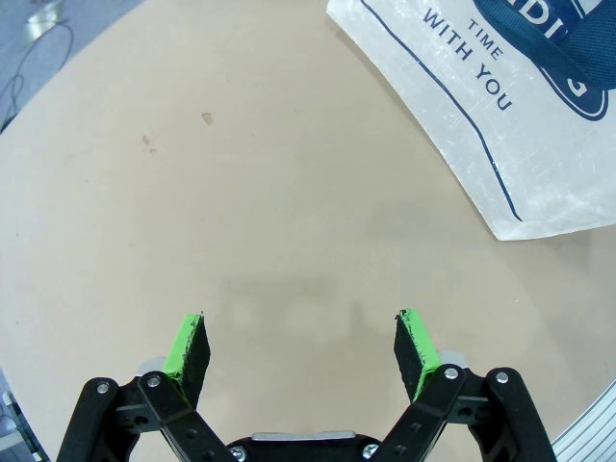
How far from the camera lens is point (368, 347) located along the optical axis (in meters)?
0.238

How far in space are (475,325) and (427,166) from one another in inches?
4.86

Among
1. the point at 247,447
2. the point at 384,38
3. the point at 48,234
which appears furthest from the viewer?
the point at 48,234

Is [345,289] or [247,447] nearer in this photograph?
[247,447]

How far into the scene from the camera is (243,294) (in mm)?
250

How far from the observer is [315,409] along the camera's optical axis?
238mm

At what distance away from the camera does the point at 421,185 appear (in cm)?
24.5

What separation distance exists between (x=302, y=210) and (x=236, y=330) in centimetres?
10.1

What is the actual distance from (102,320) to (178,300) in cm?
8.1

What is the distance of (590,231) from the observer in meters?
0.228

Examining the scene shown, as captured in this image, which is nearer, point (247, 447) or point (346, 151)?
point (247, 447)

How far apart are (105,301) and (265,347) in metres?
0.145

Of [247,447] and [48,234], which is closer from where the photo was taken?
[247,447]

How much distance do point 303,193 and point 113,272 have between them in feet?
0.567

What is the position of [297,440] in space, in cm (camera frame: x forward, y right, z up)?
(7.8, -0.3, -5.2)

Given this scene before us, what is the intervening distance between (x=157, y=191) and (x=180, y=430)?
0.743 ft

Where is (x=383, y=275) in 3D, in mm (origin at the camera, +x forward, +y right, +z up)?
(242, 53, -28)

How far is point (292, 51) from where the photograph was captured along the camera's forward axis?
26.3cm

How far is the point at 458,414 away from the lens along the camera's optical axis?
0.093 metres

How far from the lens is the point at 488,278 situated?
0.234m

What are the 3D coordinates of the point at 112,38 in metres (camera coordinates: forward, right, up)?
(0.287, -0.208, 0.211)

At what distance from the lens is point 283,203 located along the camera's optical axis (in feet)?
0.829

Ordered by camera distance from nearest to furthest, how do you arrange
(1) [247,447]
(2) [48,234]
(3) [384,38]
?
(1) [247,447] → (3) [384,38] → (2) [48,234]
